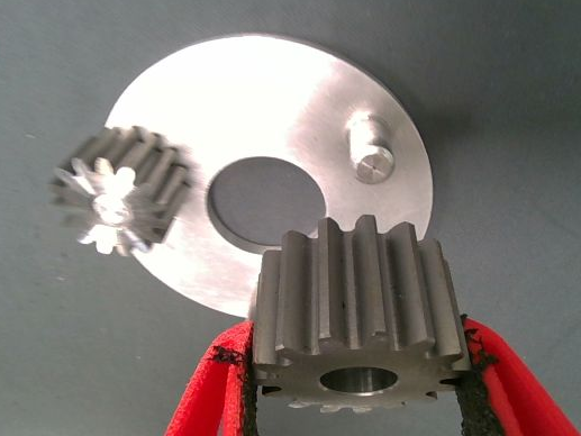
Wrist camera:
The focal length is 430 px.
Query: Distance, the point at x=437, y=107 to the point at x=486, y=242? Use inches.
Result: My estimate is 2.7 inches.
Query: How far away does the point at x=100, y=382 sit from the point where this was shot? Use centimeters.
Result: Depth: 27.7 centimeters.
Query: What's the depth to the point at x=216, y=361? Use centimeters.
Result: Somewhere near 7.8 centimeters.
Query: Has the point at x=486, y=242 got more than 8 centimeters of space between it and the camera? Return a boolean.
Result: True
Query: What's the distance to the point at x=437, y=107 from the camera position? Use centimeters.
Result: I'd say 15.5 centimeters.
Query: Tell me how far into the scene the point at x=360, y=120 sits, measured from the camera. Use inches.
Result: It's about 6.1 inches away.
